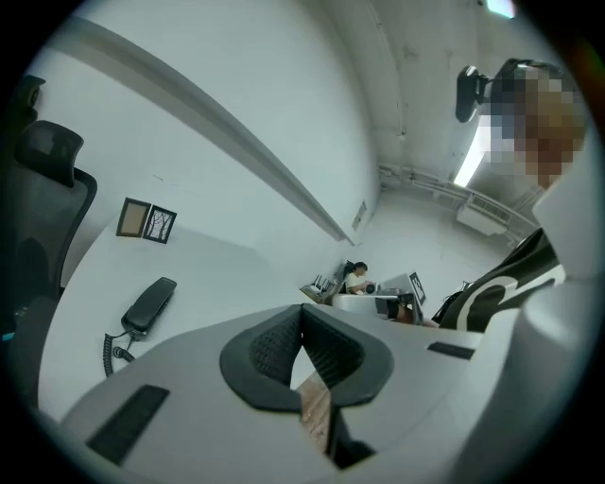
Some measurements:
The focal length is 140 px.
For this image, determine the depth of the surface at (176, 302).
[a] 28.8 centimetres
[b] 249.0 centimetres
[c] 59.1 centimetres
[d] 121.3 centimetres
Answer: a
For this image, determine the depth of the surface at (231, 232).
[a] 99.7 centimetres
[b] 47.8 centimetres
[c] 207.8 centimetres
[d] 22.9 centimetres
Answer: a
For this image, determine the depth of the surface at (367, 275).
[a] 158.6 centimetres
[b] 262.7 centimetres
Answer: b
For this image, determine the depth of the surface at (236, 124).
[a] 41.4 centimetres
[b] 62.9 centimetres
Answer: b
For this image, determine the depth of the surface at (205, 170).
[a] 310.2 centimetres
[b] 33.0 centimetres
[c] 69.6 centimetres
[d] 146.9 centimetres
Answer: c
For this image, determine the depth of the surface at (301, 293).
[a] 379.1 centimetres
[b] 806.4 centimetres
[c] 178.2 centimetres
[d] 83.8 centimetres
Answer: d
